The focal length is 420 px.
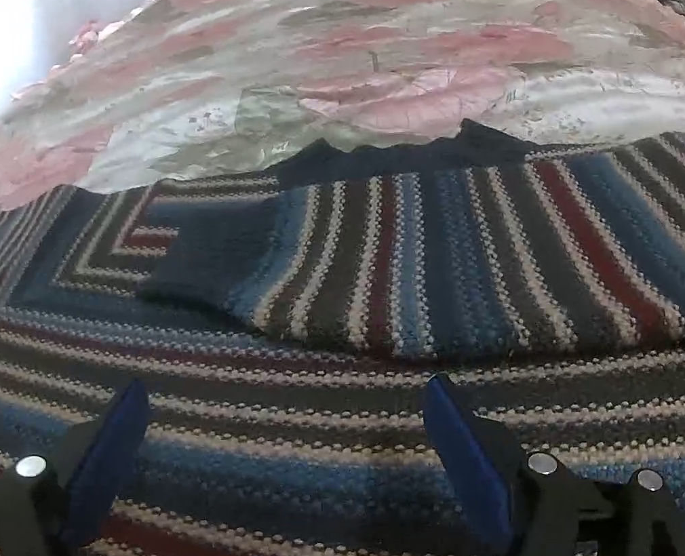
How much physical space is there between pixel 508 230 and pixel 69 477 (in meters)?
0.219

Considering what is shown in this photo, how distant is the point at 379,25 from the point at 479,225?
0.528m

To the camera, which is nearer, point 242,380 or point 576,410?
point 576,410

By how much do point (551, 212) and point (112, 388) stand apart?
0.836 ft

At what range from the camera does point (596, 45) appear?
1.347 feet

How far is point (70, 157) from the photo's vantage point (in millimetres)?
412

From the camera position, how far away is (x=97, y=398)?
0.175 metres

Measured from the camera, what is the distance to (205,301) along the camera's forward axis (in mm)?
217

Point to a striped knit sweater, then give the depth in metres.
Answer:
(422, 295), 0.194 metres

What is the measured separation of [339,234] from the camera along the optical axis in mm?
245

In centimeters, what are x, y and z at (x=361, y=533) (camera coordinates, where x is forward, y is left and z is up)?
(11.7, -0.9, -8.3)

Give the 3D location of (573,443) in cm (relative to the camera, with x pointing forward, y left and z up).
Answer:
(12.2, -8.3, -5.7)

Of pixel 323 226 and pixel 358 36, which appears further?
pixel 358 36

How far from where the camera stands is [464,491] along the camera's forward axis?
0.278 ft

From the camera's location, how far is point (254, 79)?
19.51 inches

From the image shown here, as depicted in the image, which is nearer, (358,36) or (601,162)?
(601,162)

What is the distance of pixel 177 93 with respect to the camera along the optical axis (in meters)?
0.505

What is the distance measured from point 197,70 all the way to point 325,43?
206mm
